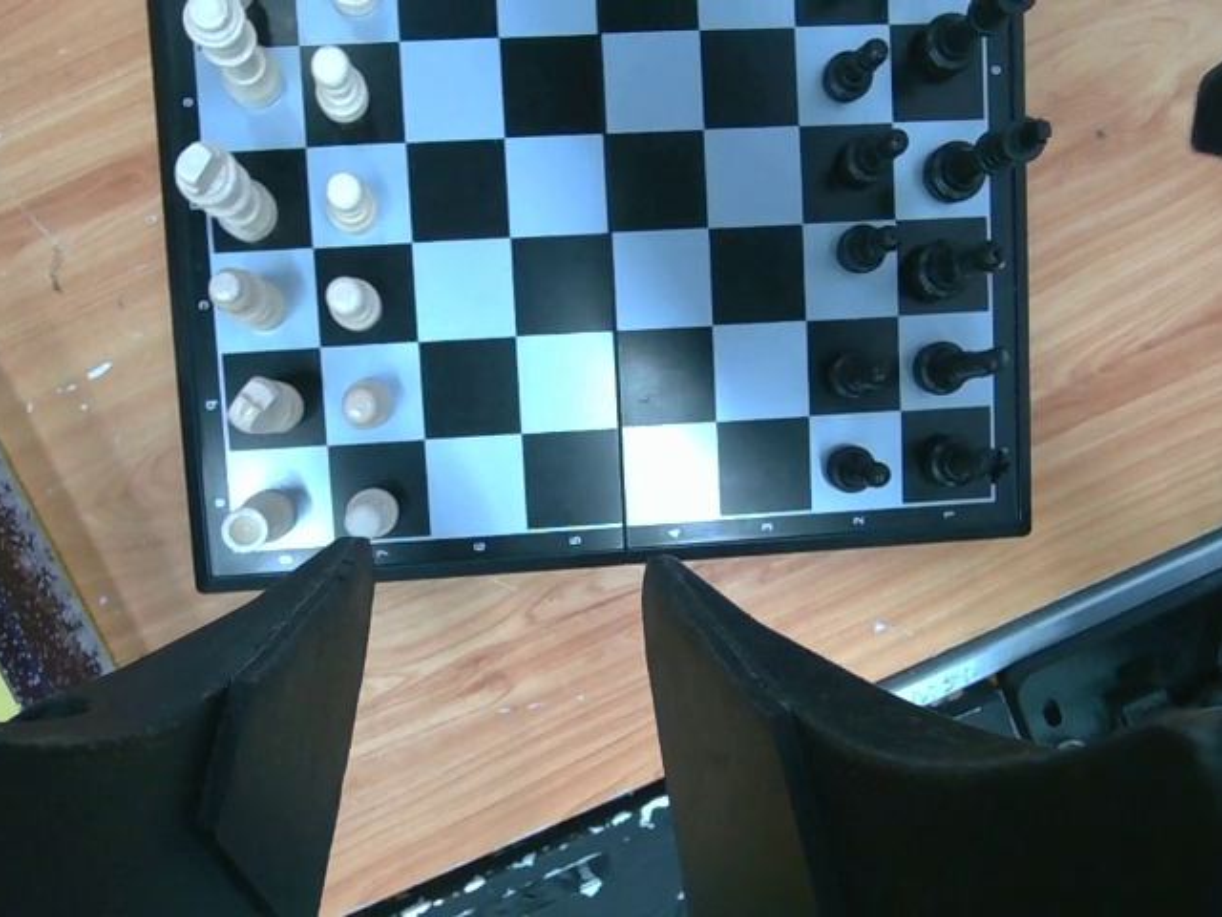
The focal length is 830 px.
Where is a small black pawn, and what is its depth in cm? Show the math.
Pixel: (856, 472)
Edge pixels: (825, 469), (888, 469)
Size in the image = 888 − 825 = 63 px
Real size ≈ 2.0 cm
Distance = focal length × real size ÷ size in the image = 830 × 2.0 ÷ 63 = 26.3 cm
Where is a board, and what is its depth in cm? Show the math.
Pixel: (592, 148)
Edge pixels: (173, 295), (1026, 270)
Size in the image = √((1026 − 173)² + (295 − 270)²) = 853 px
Real size ≈ 28.1 cm
Distance = focal length × real size ÷ size in the image = 830 × 28.1 ÷ 853 = 27.3 cm
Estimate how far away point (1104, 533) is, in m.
0.300
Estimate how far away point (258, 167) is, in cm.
26.0
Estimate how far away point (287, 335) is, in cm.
26.4
